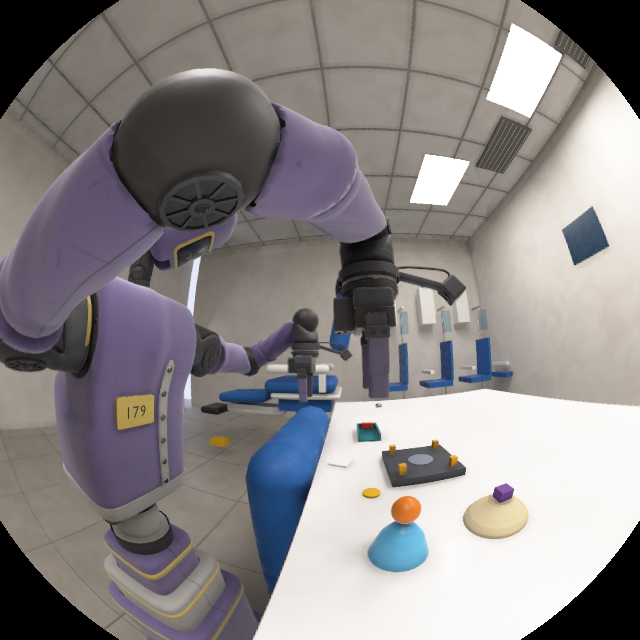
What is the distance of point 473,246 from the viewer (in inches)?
148.57

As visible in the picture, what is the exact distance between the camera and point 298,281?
14.051ft

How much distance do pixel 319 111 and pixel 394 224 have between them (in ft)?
8.359

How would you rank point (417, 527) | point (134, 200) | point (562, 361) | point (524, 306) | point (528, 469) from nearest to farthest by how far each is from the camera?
point (134, 200) → point (417, 527) → point (528, 469) → point (562, 361) → point (524, 306)

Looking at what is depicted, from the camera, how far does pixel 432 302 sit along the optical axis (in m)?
3.666

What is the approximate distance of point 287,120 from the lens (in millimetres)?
74

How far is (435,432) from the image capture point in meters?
0.622

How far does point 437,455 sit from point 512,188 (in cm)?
397.4

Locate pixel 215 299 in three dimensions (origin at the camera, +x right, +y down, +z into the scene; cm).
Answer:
(-220.3, -43.2, 444.1)

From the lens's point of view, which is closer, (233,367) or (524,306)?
(233,367)

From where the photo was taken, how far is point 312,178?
0.097 m

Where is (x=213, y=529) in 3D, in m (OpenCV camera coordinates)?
(-0.618, 1.215, 0.813)

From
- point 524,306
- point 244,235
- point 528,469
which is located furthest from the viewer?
point 244,235

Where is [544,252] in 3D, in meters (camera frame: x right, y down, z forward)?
(2.966, -0.892, 1.858)

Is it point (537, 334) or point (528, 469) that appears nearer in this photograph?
point (528, 469)

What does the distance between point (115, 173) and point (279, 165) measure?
69 mm

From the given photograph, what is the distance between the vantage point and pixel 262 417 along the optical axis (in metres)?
3.767

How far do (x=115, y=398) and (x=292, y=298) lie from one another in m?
4.106

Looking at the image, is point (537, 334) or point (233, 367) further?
point (537, 334)

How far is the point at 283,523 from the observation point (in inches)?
13.35

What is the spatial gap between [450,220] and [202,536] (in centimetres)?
504.1

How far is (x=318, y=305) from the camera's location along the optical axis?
4.152 metres

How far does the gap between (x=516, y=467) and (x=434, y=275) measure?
4.304 meters
